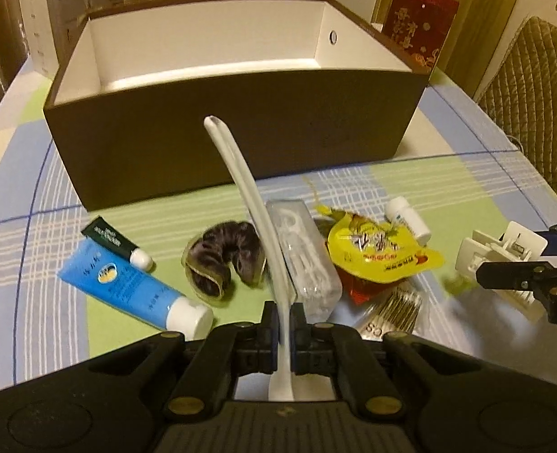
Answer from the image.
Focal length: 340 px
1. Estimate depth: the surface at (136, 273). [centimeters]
Roughly 23.2 centimeters from the viewpoint.
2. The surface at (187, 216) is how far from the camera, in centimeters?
I'd estimate 29.5 centimeters.
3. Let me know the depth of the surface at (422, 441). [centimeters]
Close to 4.6 centimeters.
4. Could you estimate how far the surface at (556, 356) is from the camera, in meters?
It's about 0.232 meters away.
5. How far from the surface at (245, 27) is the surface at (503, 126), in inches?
They're about 32.3 inches apart.
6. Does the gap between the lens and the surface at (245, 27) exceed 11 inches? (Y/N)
Y
